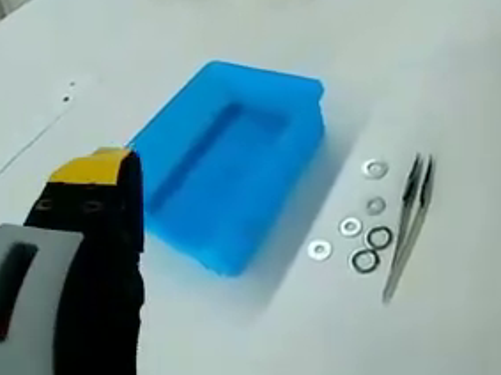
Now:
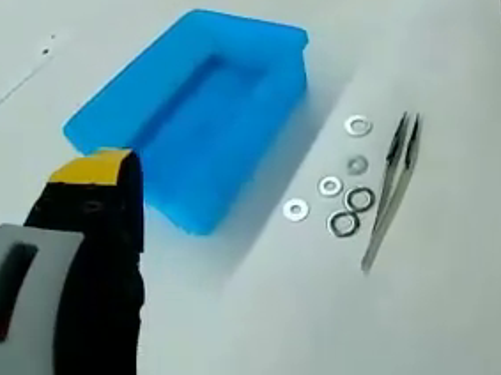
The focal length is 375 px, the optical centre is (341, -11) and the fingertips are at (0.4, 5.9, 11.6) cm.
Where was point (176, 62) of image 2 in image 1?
[197, 113]
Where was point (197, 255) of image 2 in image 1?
[228, 294]
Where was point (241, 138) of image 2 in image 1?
[265, 188]
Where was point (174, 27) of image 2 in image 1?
[193, 80]
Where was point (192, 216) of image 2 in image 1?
[221, 259]
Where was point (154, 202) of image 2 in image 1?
[183, 246]
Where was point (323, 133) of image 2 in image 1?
[341, 177]
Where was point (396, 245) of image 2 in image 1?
[414, 279]
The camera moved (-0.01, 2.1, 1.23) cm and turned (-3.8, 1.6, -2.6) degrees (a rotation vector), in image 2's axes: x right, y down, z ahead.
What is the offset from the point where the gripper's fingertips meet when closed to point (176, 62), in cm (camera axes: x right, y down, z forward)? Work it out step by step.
Match in image 1: (197, 113)
Lens distortion: too large to triangulate
Estimated depth ≈ 29.5 cm
Right of the camera ≈ -14.2 cm
Down from the camera ≈ 6.3 cm
Offset = (right, down, depth) - fingertips = (-14.2, 6.3, 29.5) - (0.4, 5.9, 11.6) = (-14.6, 0.4, 17.9) cm
Between the fingers? no
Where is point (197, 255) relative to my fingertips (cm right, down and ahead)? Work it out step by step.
Match in image 1: (228, 294)
Lens distortion: too large to triangulate
Estimated depth ≈ 16.8 cm
Right of the camera ≈ -8.6 cm
Down from the camera ≈ 15.8 cm
Offset = (right, down, depth) - fingertips = (-8.6, 15.8, 16.8) - (0.4, 5.9, 11.6) = (-9.0, 9.9, 5.2) cm
Between the fingers? no
